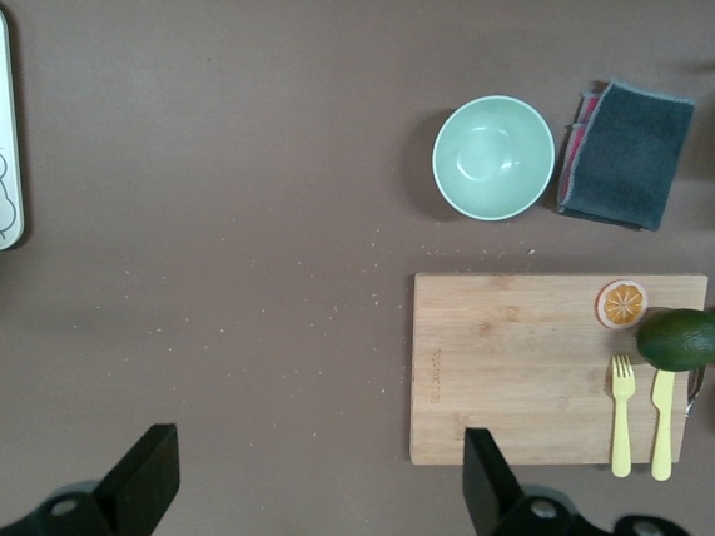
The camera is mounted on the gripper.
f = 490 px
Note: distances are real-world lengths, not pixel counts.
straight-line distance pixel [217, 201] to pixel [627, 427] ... 55 cm
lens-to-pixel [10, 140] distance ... 51 cm
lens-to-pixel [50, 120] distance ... 52 cm
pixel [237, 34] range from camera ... 50 cm
